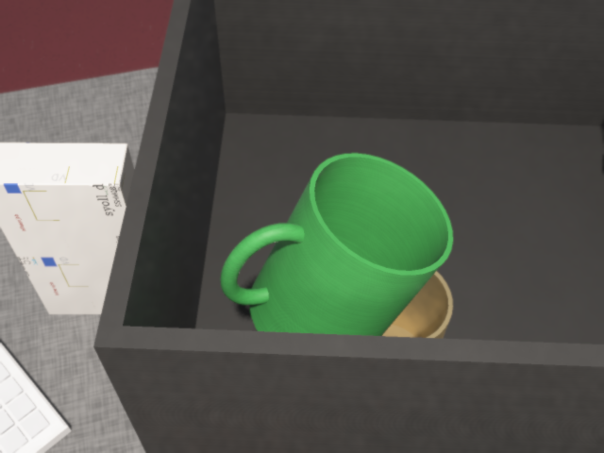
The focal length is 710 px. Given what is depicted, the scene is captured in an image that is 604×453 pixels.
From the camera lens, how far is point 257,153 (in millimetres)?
736

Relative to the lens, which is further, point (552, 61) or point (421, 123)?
point (421, 123)

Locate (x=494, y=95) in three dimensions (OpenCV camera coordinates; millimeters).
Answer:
(197, -134, 735)

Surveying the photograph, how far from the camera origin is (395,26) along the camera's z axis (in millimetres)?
670

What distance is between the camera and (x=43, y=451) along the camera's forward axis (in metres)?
0.55

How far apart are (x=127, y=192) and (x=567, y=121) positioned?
1.596 feet

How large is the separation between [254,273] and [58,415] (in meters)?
0.20

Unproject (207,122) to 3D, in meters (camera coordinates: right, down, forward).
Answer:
(-0.085, -0.093, 0.638)

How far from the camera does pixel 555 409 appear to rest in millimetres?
408

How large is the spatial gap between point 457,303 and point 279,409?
0.858ft

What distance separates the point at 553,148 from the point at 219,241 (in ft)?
1.18

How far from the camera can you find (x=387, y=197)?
0.46 metres

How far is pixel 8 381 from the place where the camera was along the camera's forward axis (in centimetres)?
57.0

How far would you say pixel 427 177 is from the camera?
719 mm

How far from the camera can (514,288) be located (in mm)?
643

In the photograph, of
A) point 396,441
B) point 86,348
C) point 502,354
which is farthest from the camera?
point 86,348

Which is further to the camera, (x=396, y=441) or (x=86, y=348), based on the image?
(x=86, y=348)
